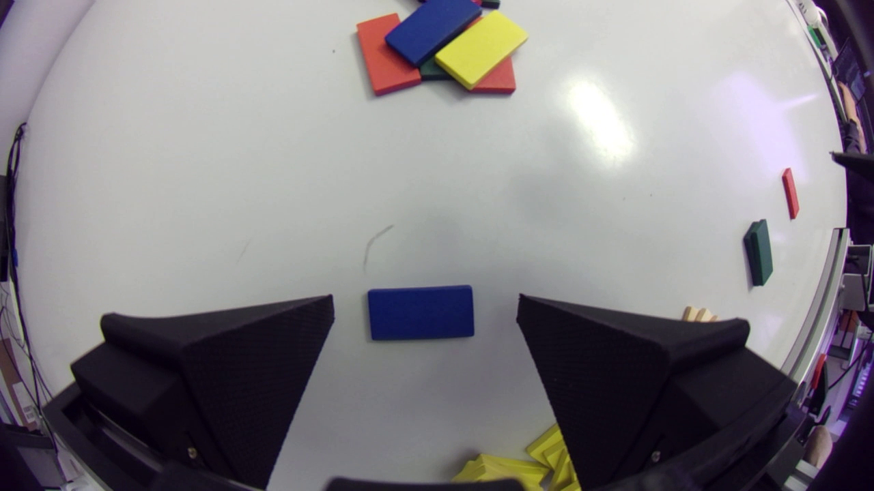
Taking its longest dimension, the blue domino brick near 414,312 measures about 0.042 m.
